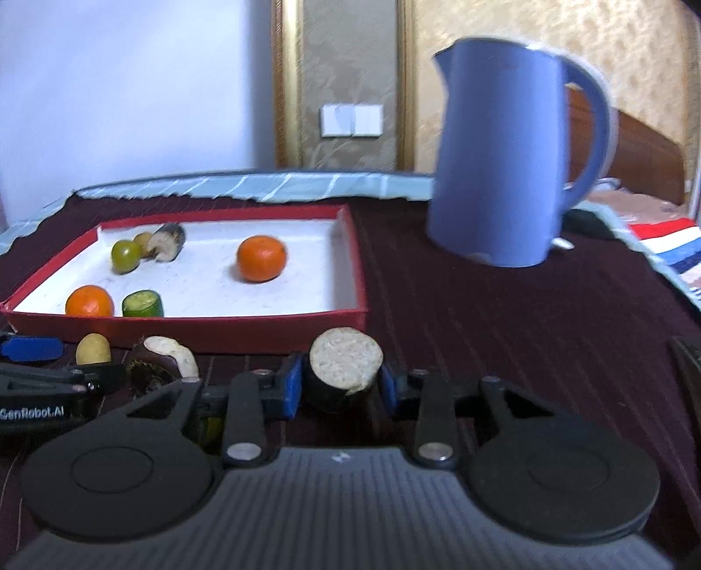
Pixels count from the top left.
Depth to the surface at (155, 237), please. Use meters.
The distance from the camera to the surface at (155, 237) is 0.290 m.
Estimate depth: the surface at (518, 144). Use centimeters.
The distance from the camera to the surface at (518, 144) is 24.9 cm.
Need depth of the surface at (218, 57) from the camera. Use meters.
The z-distance from the camera to the surface at (218, 57) is 0.769 m.
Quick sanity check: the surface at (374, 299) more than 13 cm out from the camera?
yes
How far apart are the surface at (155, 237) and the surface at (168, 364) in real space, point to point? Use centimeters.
The vector from the surface at (155, 237) to the surface at (168, 364) has a length of 19.3 cm.
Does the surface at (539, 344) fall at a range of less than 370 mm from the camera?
yes
